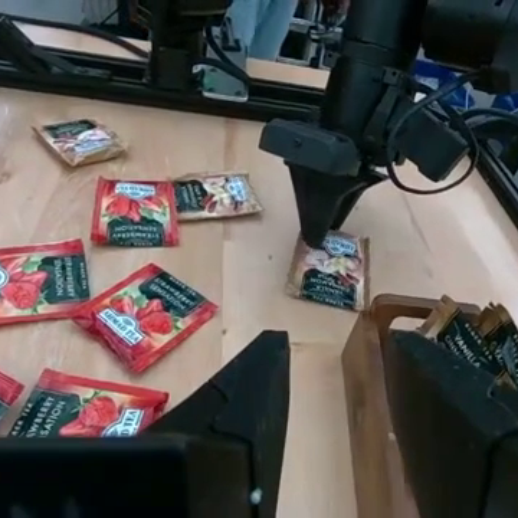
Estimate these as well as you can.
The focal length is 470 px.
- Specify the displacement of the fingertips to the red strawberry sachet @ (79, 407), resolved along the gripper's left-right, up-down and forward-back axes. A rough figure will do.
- 5 inches left, then 4 inches down, then 4 inches forward.
